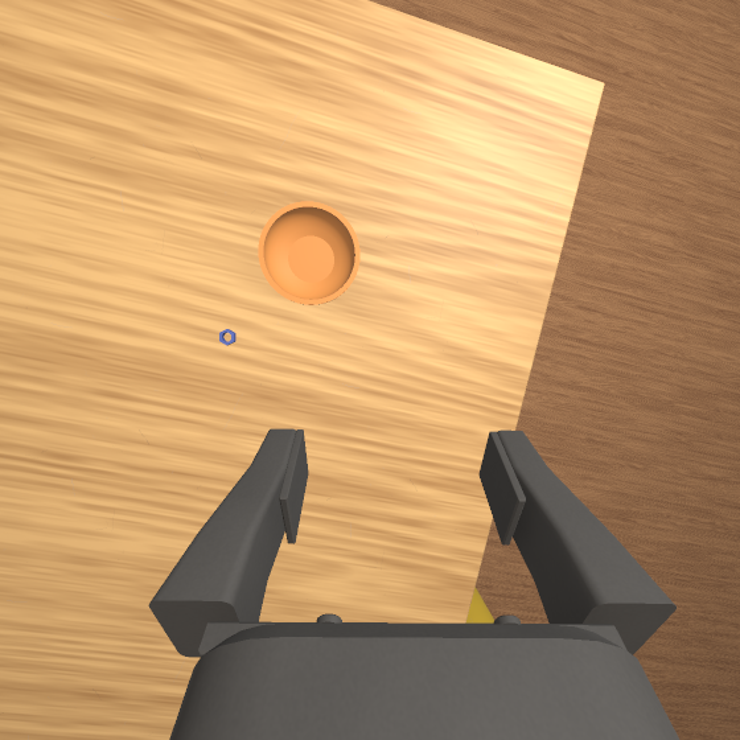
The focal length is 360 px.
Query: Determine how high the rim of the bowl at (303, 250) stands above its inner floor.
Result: Approx. 22 mm.
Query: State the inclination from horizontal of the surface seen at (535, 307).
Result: Approx. 0°.
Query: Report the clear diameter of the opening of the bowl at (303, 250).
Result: Approx. 76 mm.
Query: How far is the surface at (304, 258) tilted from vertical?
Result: Approx. 90°.
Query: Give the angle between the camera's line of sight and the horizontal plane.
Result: Approx. 82°.
